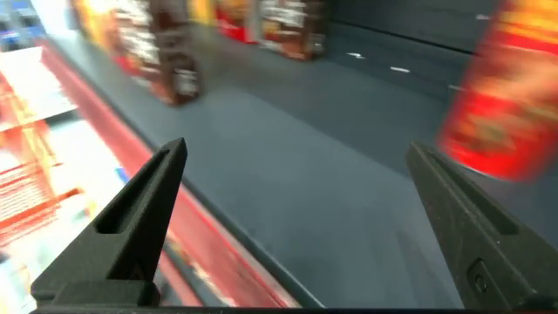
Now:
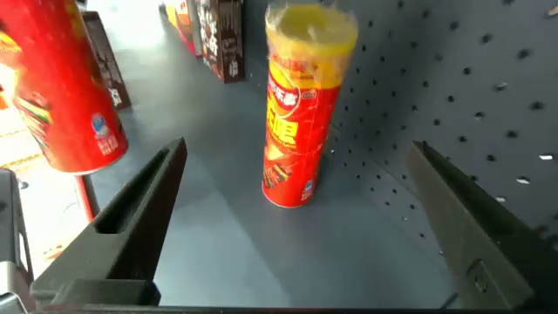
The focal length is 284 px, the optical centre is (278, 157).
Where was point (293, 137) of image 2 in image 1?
out of view
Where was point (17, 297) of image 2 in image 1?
out of view
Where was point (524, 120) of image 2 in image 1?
out of view
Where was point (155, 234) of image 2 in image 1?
on the gripper
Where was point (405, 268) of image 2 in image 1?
out of view
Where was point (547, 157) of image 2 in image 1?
out of view
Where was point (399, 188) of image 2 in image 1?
out of view
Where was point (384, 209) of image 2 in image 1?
out of view
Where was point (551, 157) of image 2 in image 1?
out of view
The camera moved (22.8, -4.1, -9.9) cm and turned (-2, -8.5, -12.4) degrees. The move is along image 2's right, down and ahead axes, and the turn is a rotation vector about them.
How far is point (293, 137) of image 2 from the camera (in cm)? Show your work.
In image 1: out of view, so can't triangulate
Depth by eye ≈ 25.6 cm
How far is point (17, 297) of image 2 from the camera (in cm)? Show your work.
In image 1: out of view, so can't triangulate
Depth by eye ≈ 37.3 cm
